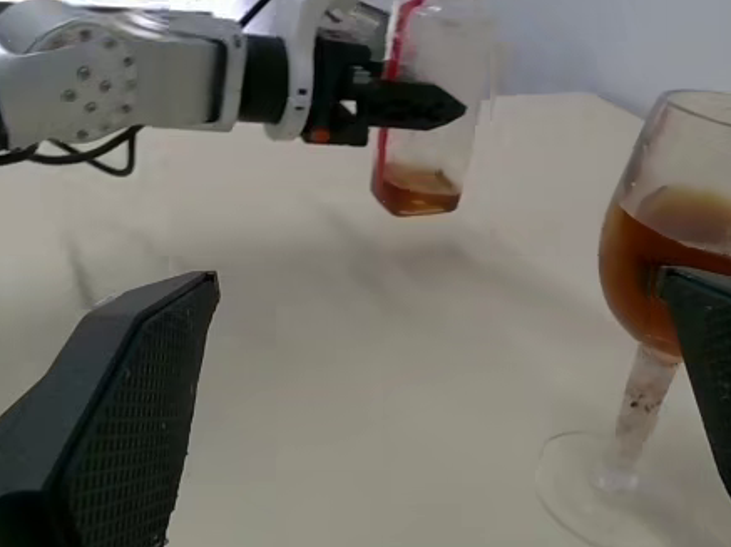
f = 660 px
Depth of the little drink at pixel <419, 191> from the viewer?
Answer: 42.0 centimetres
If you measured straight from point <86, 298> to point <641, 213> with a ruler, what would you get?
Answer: 31.2 centimetres
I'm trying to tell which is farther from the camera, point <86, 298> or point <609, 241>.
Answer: Point <86, 298>
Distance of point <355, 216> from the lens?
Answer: 52.5 centimetres
